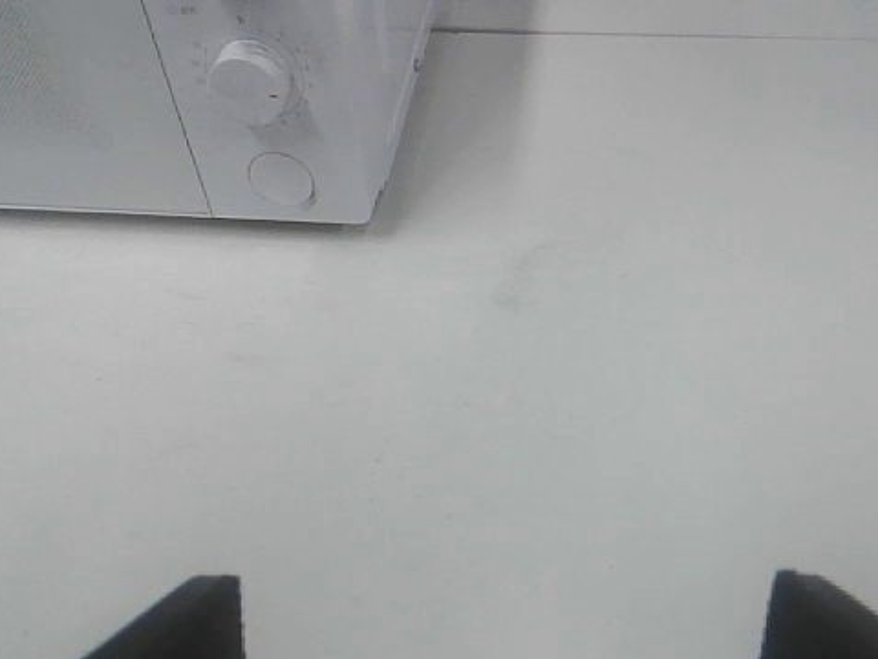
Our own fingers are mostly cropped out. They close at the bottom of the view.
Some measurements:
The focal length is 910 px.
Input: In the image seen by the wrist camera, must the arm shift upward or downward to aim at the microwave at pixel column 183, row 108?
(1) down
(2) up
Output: (2)
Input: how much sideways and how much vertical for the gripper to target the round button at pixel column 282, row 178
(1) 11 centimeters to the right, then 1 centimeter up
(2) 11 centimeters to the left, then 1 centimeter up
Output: (2)
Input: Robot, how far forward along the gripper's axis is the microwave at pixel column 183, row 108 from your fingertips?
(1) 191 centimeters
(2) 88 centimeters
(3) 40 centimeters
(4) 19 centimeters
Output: (3)
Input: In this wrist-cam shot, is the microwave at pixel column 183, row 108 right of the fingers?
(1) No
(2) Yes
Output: (1)
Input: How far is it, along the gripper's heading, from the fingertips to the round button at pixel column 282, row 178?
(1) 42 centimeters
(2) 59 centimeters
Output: (1)
